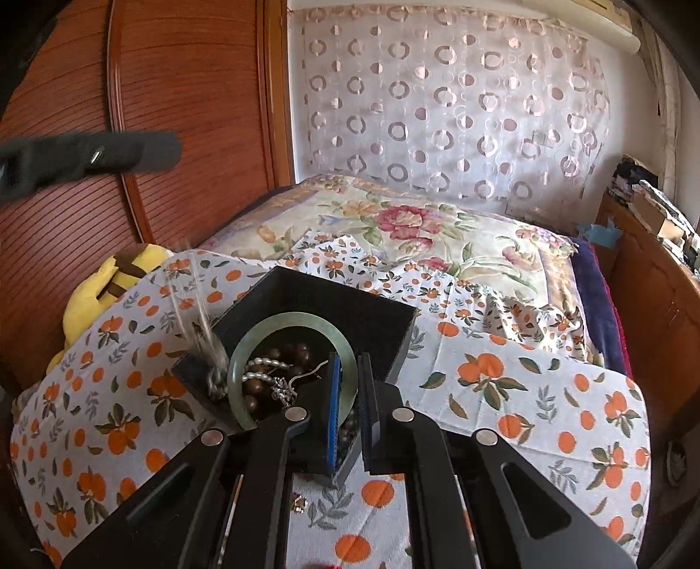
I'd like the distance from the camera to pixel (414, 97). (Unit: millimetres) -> 1445 millimetres
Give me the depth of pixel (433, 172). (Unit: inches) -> 68.5 inches
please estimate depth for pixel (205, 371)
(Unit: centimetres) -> 16.5 centimetres
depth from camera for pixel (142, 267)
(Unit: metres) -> 0.464 metres
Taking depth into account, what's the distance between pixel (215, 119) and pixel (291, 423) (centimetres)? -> 112.1 centimetres
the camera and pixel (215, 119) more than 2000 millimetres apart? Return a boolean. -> false
